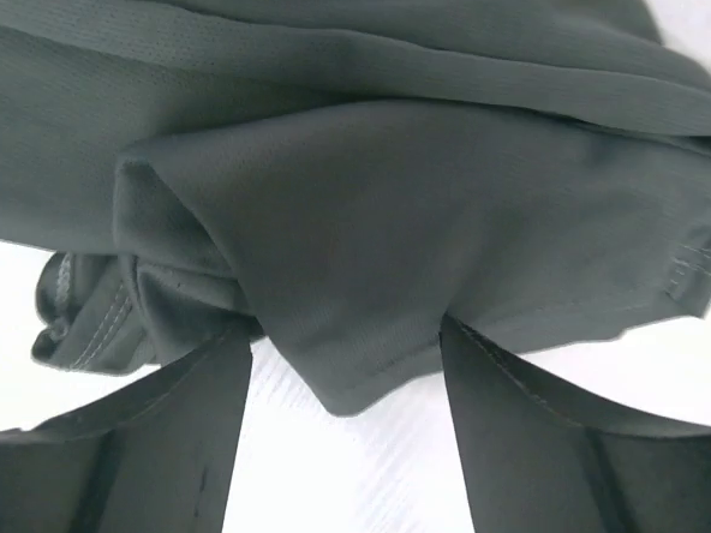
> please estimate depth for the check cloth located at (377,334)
not in view
> Which of the spot at pixel (344,163) and the spot at pixel (6,388) is at the greater distance from the camera?
the spot at pixel (6,388)
> What's the distance between the spot at pixel (57,124) and the spot at pixel (464,288)?
5 inches
> Give the pixel coordinates of a grey cloth.
(360,256)
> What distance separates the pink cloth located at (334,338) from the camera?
not found
